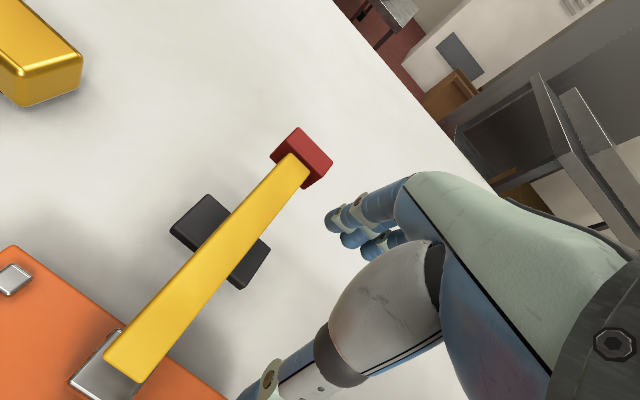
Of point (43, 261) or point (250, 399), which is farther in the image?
point (43, 261)

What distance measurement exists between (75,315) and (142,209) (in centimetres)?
9.0

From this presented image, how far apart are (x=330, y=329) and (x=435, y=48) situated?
11.723 ft

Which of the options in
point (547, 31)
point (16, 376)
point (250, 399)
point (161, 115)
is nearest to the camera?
point (250, 399)

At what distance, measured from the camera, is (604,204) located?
898 millimetres

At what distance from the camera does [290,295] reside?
27.4 centimetres

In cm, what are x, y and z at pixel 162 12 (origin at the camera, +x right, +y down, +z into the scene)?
(-16.2, -19.2, 32.5)

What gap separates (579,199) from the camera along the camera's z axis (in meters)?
2.011

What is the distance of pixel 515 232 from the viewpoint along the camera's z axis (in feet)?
0.203

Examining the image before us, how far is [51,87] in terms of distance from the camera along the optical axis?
21.0cm

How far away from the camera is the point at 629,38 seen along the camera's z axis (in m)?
1.366

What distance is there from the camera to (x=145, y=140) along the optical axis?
25.3 centimetres

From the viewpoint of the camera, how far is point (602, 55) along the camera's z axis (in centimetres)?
143.2

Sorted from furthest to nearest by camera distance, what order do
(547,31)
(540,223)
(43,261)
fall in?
(547,31)
(43,261)
(540,223)

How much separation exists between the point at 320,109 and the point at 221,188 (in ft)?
0.685

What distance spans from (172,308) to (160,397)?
0.054 m

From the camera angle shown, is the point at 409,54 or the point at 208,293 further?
the point at 409,54

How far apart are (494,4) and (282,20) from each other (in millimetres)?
3115

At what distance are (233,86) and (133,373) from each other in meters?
0.289

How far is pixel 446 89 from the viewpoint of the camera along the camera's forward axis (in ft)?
9.752

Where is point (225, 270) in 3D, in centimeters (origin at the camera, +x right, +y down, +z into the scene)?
(-4.9, 3.6, 16.3)

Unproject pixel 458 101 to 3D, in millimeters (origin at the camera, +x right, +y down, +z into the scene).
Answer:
(1311, -933, 2996)

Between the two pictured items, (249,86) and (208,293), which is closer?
(208,293)
